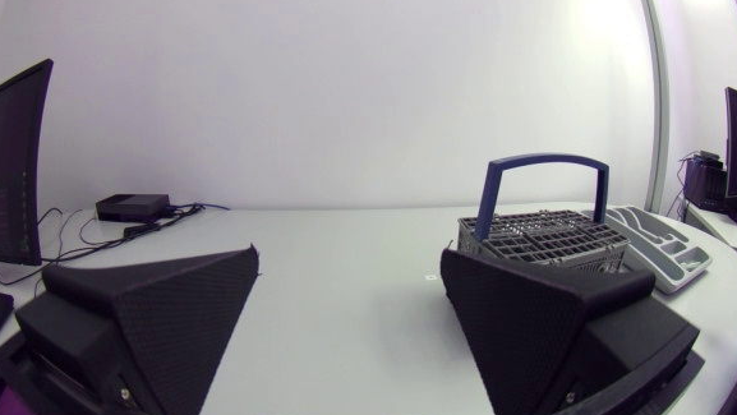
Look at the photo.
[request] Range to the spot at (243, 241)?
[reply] 576 millimeters
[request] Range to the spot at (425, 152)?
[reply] 794 millimeters
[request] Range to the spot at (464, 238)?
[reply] 354 millimeters
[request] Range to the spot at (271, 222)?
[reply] 696 millimeters
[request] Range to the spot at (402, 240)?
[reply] 606 millimeters
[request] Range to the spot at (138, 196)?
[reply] 679 millimeters
